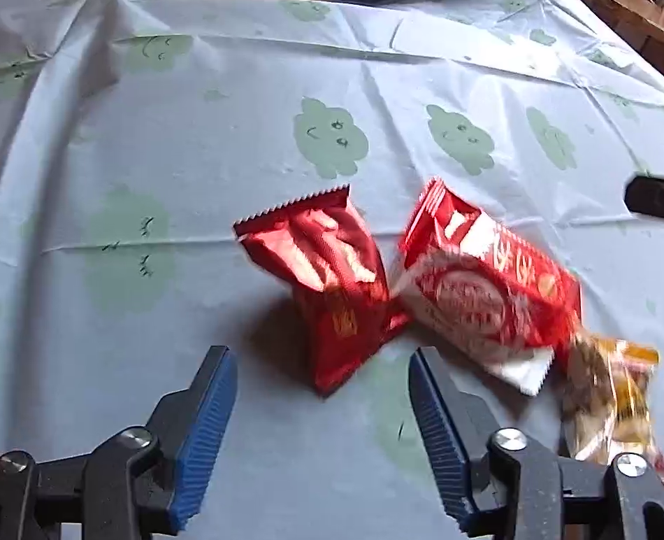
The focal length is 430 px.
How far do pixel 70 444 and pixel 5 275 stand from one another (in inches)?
3.41

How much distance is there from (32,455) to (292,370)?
11.1 cm

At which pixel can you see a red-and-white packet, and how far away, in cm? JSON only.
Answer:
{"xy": [479, 292], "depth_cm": 18.2}

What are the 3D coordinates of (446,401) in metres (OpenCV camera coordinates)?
(0.026, 0.030, 0.091)

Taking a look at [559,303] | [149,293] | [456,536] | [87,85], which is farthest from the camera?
[87,85]

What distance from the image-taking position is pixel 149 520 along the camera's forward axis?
63mm

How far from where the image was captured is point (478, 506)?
0.066 metres

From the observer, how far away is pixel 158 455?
75mm

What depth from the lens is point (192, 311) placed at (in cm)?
16.9

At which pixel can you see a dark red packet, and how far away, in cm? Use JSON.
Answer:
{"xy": [332, 285], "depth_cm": 15.9}

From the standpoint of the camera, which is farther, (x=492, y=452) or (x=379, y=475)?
(x=379, y=475)

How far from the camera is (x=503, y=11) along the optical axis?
2.077 feet

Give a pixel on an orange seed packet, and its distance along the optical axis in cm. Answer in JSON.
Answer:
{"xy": [611, 396], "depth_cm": 15.4}

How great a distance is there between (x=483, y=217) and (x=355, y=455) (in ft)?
0.457

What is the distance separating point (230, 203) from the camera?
0.201 m

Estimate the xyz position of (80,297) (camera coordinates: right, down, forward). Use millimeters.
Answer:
(-106, 13, 159)

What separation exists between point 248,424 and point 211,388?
62 mm

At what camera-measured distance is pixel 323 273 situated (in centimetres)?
16.1

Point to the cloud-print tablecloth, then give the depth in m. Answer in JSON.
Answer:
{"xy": [262, 89], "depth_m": 0.249}

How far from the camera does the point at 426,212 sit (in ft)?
0.654

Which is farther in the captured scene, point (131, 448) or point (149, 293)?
point (149, 293)
